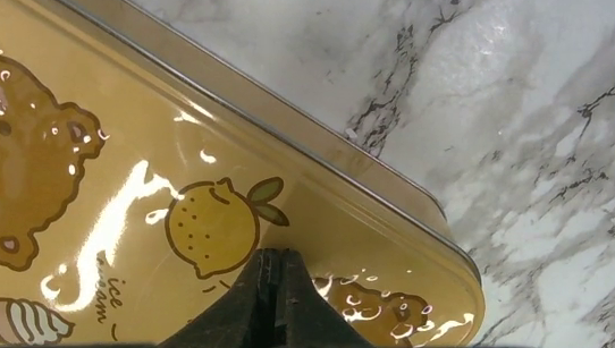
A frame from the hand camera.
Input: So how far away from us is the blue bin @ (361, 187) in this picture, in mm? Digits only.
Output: Not visible.
Input: So how far away from us is the point at (362, 268) in this picture, in mm? Digits only.
Output: 147
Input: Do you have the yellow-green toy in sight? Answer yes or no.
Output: No.
Input: closed gold box visible? Answer yes or no.
Output: Yes.
